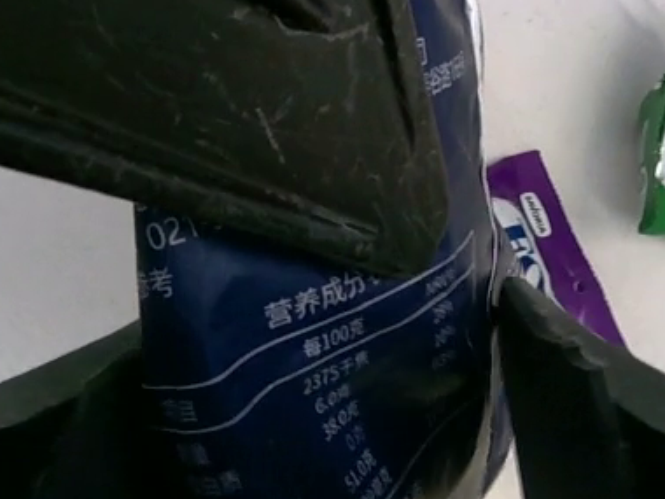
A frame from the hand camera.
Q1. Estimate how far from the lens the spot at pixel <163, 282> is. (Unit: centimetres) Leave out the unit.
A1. 8.0

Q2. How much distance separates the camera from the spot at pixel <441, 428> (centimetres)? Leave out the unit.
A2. 11.7

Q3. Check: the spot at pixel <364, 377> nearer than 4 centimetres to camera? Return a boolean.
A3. False

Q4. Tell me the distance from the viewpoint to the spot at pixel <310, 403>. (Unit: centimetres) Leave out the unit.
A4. 9.4

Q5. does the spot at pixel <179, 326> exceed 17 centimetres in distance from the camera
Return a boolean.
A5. False

